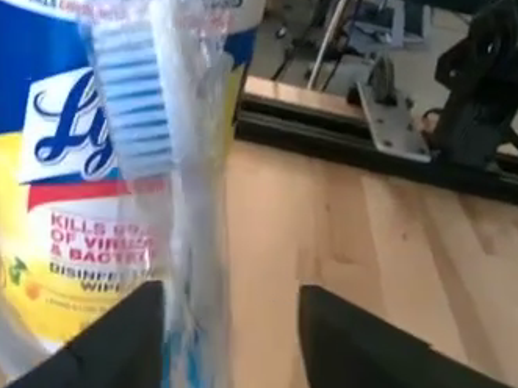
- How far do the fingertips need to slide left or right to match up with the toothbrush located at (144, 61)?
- Estimate: 2cm to the left.
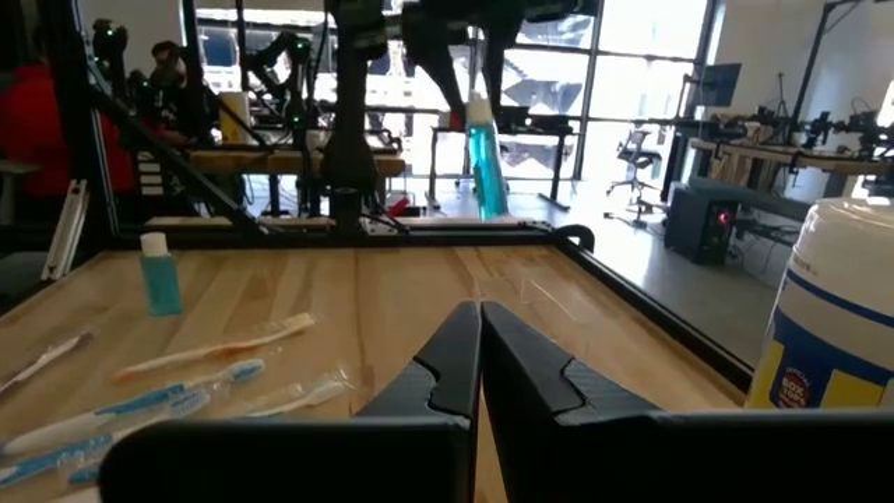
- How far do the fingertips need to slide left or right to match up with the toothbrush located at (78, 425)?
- Estimate: 27cm to the left.
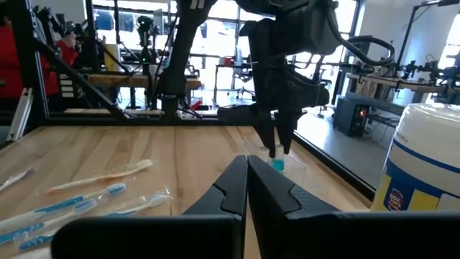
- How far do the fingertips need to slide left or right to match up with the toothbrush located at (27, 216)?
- Estimate: 29cm to the left.
